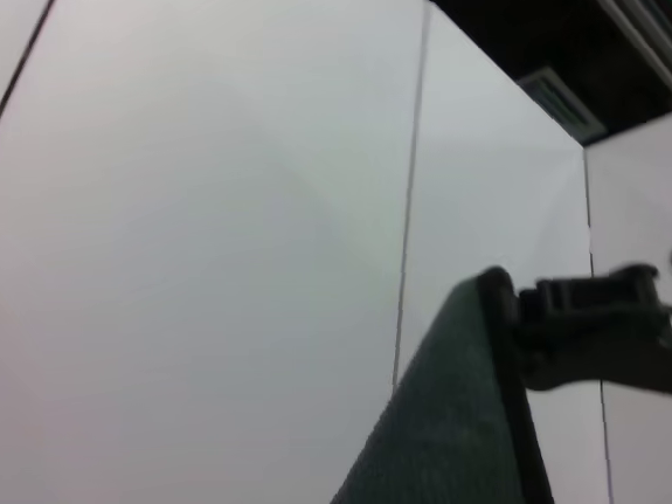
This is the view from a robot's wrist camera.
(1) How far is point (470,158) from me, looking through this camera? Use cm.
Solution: 85.4cm
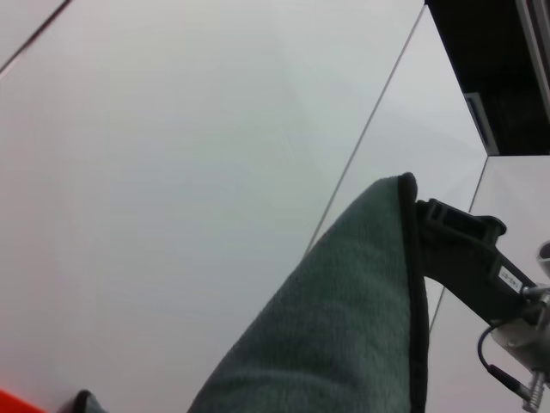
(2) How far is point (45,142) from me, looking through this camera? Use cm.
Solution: 42.9cm
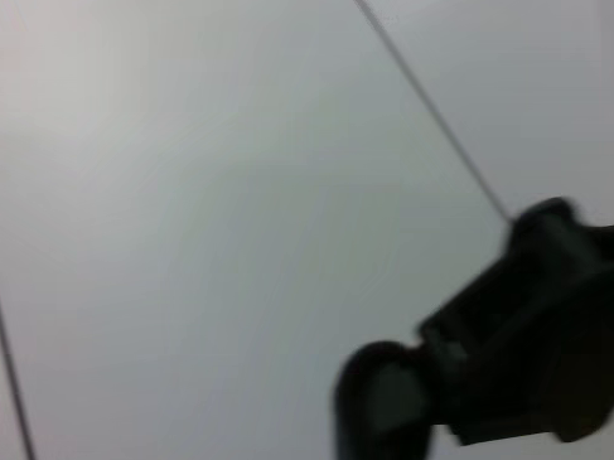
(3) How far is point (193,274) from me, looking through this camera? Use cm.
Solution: 52.5cm
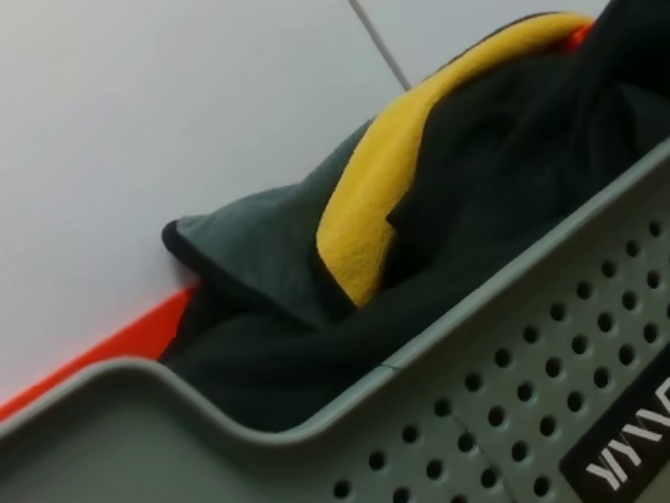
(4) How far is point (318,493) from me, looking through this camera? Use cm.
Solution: 19.0cm
